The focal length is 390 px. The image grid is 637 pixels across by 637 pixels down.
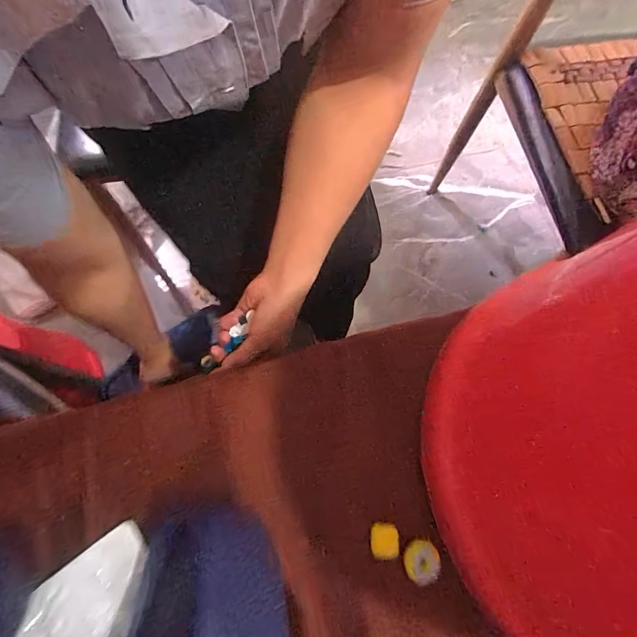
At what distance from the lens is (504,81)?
0.710m

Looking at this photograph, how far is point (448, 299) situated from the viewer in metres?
0.993

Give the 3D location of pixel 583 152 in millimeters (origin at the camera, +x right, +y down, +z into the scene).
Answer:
(403, -252, 598)

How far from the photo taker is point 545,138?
634 millimetres

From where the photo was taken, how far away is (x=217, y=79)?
0.899 ft

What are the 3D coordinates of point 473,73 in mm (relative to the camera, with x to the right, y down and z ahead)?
(508, -803, 1290)

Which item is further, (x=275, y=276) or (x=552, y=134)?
(x=552, y=134)

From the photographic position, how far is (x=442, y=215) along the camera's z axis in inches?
43.08

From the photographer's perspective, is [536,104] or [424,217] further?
[424,217]

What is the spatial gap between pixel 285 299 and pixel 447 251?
78.1 cm

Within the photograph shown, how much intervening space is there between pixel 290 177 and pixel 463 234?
78.7 cm

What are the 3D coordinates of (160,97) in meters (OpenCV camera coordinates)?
(-0.106, -0.148, 0.265)

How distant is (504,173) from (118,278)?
3.602ft

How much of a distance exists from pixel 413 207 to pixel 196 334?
0.701 meters

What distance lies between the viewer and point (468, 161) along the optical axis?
1.159 m

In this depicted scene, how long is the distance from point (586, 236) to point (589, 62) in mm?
348

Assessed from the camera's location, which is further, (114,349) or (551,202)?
(114,349)

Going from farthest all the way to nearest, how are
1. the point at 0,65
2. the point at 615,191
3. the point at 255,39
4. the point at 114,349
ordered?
the point at 114,349
the point at 615,191
the point at 255,39
the point at 0,65

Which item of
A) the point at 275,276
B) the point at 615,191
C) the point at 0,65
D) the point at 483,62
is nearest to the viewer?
the point at 0,65

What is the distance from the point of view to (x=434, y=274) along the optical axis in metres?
1.029

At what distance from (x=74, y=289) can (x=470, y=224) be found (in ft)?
3.168

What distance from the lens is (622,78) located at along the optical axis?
659 millimetres

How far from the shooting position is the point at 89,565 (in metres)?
0.250
